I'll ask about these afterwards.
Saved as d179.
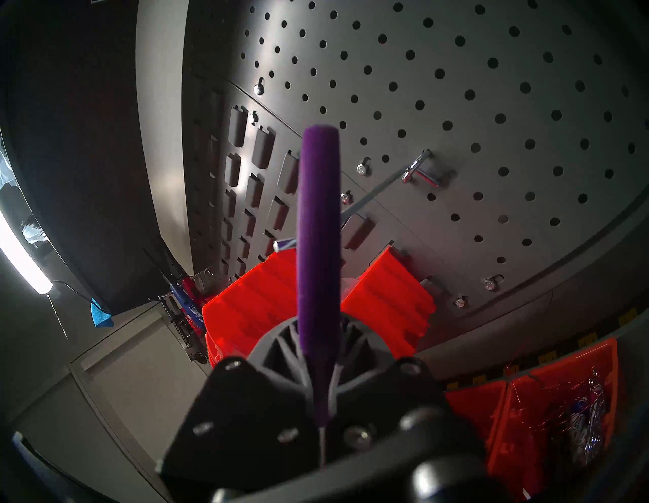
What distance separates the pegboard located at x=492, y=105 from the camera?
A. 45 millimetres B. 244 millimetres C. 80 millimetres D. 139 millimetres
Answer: D
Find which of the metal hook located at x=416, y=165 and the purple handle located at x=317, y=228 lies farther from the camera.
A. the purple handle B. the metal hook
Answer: B
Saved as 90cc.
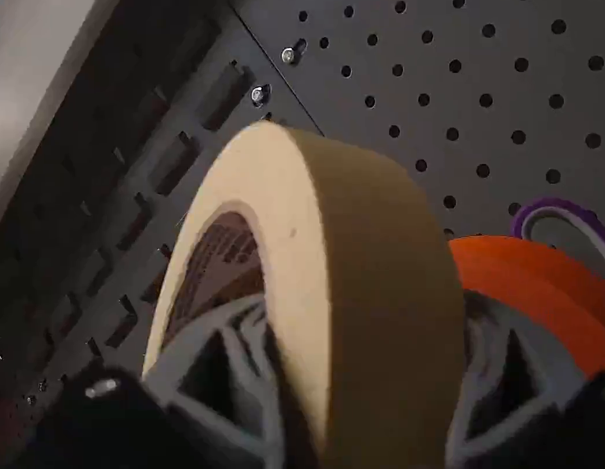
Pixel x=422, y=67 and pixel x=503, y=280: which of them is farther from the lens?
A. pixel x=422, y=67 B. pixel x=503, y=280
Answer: A
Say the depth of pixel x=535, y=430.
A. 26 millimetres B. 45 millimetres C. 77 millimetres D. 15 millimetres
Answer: C
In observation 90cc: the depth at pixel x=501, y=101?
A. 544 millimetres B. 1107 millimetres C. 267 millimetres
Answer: C
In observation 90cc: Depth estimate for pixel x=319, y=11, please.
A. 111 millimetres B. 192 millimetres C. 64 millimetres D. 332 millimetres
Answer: D
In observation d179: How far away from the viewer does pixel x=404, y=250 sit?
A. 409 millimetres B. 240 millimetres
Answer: B
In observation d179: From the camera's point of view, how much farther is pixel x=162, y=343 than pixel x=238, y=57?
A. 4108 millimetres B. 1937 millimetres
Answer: B
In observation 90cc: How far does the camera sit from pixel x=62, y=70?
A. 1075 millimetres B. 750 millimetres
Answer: B
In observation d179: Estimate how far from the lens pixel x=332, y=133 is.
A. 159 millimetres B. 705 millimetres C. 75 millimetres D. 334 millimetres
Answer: C
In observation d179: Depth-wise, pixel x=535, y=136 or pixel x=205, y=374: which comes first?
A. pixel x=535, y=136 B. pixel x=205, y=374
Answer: A
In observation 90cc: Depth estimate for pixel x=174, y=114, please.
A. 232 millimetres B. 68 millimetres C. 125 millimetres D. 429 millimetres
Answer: D
